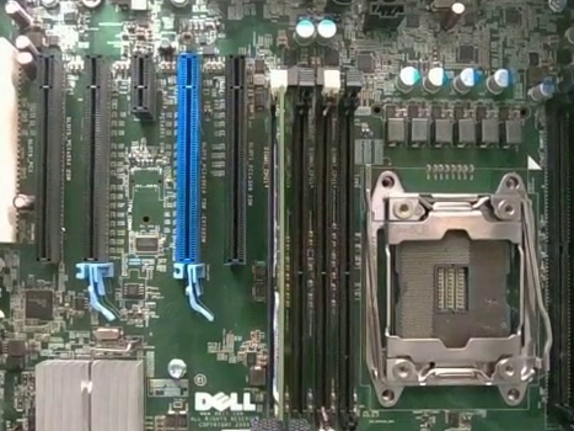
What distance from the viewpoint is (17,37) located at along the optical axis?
207mm

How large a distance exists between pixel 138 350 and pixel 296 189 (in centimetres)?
10.1

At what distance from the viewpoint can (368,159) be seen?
223 millimetres

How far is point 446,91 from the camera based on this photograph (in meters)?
0.229

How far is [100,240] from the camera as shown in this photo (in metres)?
0.203

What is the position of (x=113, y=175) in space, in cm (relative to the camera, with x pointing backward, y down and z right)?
(-21.6, -1.8, -7.8)

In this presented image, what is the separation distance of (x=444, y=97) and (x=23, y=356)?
223 millimetres

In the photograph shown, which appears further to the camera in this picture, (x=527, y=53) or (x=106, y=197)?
(x=527, y=53)

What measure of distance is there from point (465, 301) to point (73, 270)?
0.578ft

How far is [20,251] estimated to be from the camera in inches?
8.24

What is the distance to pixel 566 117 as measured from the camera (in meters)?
0.230

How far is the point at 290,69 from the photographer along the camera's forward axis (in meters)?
0.221

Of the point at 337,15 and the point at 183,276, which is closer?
the point at 183,276

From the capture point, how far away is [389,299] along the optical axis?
0.213 meters

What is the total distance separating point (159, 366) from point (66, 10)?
167 mm

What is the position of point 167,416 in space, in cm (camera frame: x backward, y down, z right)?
(-20.6, 8.9, -5.3)

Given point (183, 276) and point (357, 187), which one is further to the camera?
point (357, 187)

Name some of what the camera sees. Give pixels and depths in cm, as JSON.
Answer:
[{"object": "bright blue slot strip", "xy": [188, 155], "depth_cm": 21.0}, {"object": "finned heatsink", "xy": [90, 409], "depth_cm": 19.7}, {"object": "silver CPU socket", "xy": [455, 286], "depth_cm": 21.9}, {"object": "slot mid-motherboard", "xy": [236, 346], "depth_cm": 21.2}]
